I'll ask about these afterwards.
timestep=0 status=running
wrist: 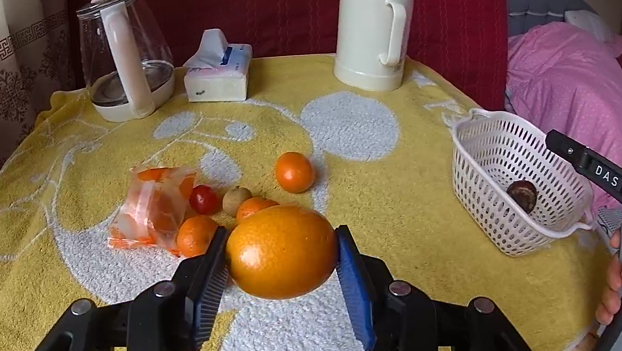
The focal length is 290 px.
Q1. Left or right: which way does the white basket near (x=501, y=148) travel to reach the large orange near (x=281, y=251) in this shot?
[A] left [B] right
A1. [A] left

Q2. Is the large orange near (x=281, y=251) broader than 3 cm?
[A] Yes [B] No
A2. [A] Yes

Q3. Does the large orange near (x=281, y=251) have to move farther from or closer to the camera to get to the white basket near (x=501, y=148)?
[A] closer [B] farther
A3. [B] farther

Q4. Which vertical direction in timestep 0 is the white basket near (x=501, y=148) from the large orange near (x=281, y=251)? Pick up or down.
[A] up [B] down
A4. [A] up

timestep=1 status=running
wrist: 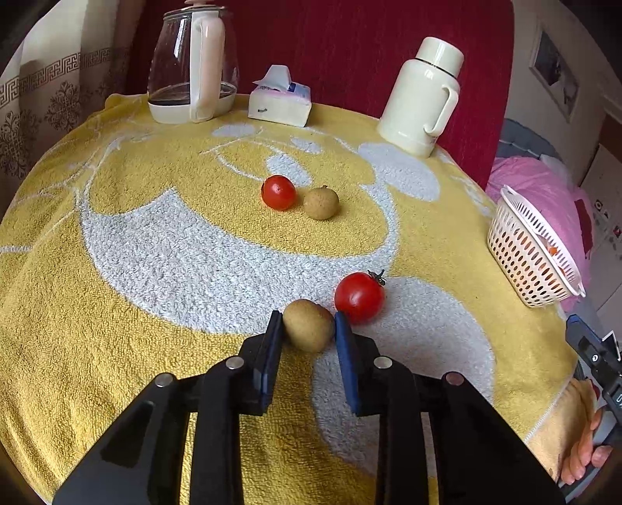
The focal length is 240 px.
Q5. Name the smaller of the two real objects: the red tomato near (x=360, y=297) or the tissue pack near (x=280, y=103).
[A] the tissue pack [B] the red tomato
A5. [B] the red tomato

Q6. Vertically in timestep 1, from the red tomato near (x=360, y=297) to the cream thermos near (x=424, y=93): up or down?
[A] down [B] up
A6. [B] up

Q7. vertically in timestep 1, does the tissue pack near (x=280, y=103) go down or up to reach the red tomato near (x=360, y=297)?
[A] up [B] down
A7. [B] down

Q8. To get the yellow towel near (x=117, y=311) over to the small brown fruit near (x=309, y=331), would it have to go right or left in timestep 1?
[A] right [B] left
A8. [A] right

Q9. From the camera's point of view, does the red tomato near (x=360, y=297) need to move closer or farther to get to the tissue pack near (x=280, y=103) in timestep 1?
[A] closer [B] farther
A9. [B] farther

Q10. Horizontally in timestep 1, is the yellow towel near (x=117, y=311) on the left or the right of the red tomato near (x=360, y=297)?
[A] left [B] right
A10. [A] left

